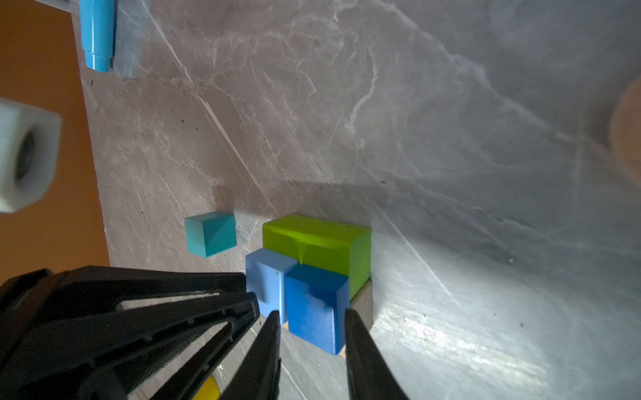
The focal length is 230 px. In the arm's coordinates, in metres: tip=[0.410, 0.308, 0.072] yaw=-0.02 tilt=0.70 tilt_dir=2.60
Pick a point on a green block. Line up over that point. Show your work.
Green block: pixel (332, 246)
Spot straight below the gripper: (324, 309)
Error right in the picture ≈ -0.003 m
Error up in the picture ≈ 0.023 m
Picture right, in the arm's axes = (cos(yaw), sin(yaw)) = (cos(-0.02), sin(-0.02)) = (1.000, -0.020)
Picture up, in the arm's axes = (-sin(yaw), cos(yaw)) = (0.020, 1.000)
Move = error right · picture right + error up · picture up = -0.003 · (1.000, -0.020) + 0.023 · (0.020, 1.000) = (-0.003, 0.023) m
Target = tip + move = (0.410, 0.308) + (-0.003, 0.023) = (0.407, 0.331) m
Length of the move = √((-0.003)² + 0.023²) = 0.023 m
Lined up to begin with (within 0.02 m)? 0.023 ≥ 0.02, so no
